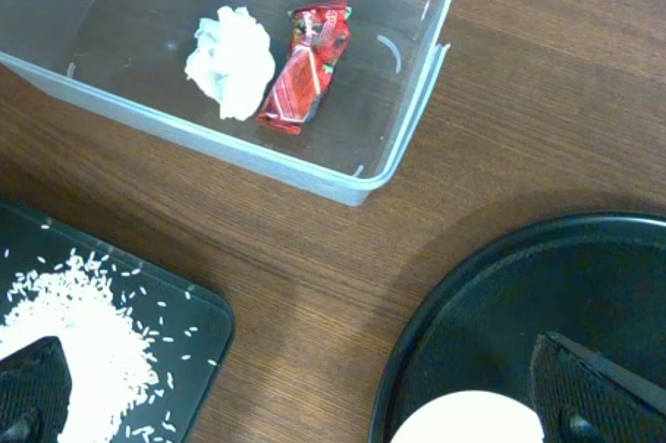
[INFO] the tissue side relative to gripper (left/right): Left.
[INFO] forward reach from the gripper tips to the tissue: 31 cm.
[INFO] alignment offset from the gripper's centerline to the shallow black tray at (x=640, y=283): Right 25 cm, then down 14 cm.
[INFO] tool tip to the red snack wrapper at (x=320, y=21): 35 cm.
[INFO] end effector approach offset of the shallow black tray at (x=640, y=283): 22 cm.
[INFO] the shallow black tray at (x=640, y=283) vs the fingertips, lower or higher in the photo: Higher.
